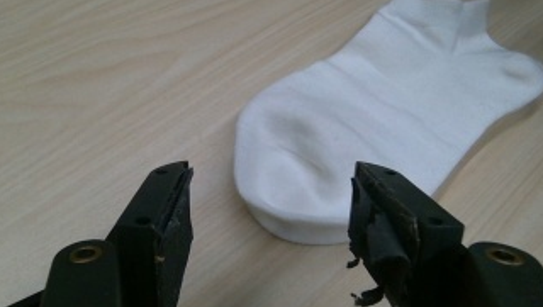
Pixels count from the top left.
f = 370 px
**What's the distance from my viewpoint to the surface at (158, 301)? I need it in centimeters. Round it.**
Roughly 7 cm from the viewpoint.

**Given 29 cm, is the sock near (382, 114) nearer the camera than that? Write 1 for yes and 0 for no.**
1

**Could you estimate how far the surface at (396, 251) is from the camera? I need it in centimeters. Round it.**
8 cm or so.

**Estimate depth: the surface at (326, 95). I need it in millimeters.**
Somewhere near 178 mm.

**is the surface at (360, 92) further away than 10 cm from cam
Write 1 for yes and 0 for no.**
1

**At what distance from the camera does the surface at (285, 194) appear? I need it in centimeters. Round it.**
Maybe 14 cm.

